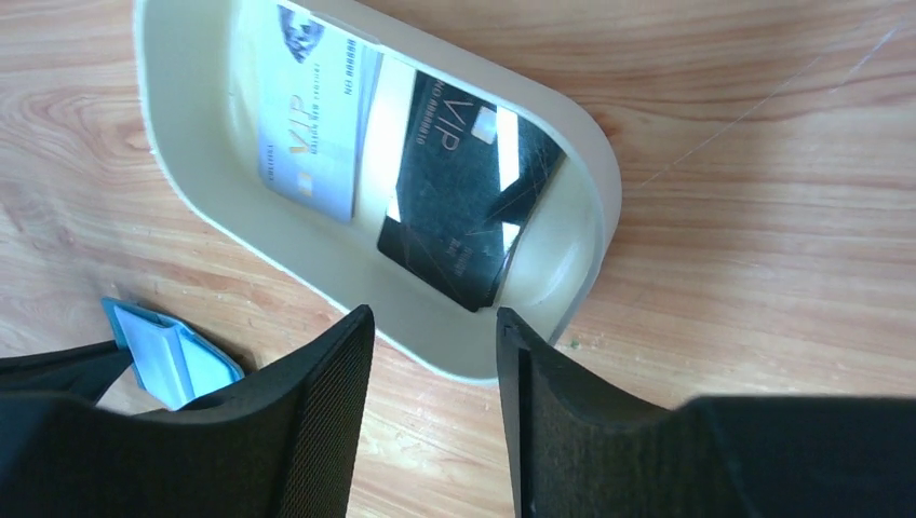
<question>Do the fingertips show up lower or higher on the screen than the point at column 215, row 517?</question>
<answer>Higher</answer>
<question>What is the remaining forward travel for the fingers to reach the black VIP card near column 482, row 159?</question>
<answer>51 mm</answer>
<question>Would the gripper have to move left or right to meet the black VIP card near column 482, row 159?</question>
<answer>Right</answer>
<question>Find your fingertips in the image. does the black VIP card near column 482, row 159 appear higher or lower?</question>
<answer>Higher</answer>
